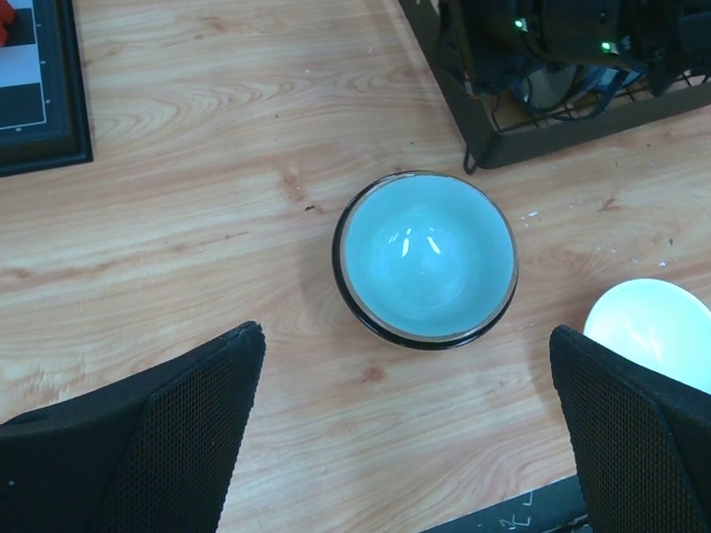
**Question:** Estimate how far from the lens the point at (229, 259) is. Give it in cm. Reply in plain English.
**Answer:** The camera is separated from the point at (229, 259) by 39.0 cm.

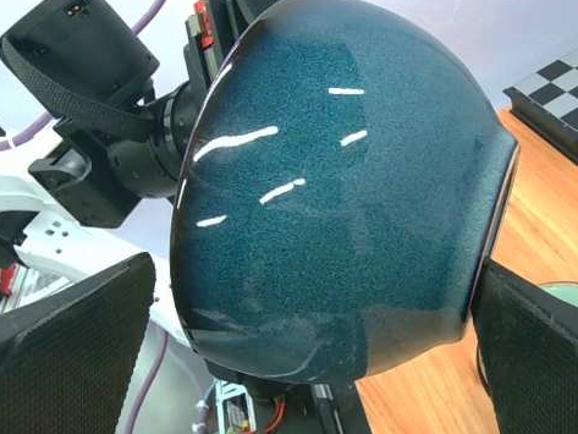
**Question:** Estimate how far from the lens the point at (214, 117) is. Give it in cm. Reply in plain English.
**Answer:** The camera is separated from the point at (214, 117) by 11.9 cm.

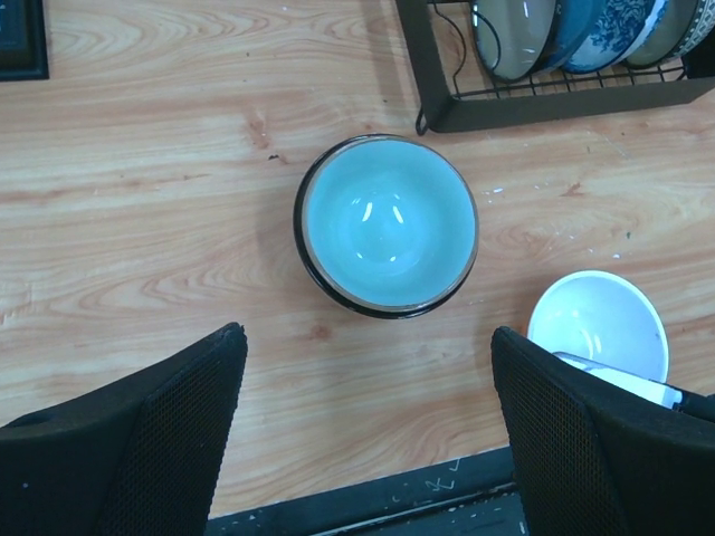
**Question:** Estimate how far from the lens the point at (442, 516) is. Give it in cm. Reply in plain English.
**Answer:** The camera is separated from the point at (442, 516) by 36.2 cm.

